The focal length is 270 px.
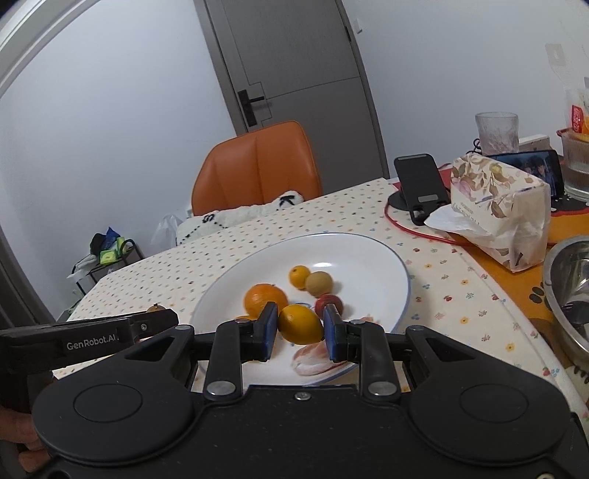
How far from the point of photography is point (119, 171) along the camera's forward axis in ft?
5.076

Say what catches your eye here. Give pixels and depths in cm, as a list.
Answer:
- small kumquat-like fruit (299, 276): 28.7 cm
- lemon (300, 324): 12.2 cm
- floral soft tissue pack (501, 206): 20.5 cm
- pale pink peeled segment (311, 359): 18.6 cm
- tan round fruit (318, 284): 26.9 cm
- plate (368, 254): 27.3 cm

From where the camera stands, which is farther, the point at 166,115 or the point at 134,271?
the point at 166,115

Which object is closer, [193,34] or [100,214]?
[193,34]

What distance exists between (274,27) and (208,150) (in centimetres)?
89.6

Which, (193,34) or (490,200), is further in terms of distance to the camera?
(193,34)

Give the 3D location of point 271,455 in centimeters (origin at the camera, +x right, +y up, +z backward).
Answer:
(-0.6, -3.7, -3.8)

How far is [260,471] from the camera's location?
34 mm

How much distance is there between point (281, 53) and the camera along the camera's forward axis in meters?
1.376

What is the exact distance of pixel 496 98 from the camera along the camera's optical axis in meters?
0.591

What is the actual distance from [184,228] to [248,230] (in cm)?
45.6

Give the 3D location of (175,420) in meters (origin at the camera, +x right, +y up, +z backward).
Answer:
(-0.026, -0.035, -0.042)

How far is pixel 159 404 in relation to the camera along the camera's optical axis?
4.6 cm

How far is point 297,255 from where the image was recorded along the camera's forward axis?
12.68 inches

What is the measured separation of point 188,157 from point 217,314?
1.602 m

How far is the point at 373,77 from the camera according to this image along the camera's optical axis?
139.2 centimetres

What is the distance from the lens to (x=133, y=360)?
0.065 meters

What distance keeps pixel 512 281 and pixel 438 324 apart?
96 mm
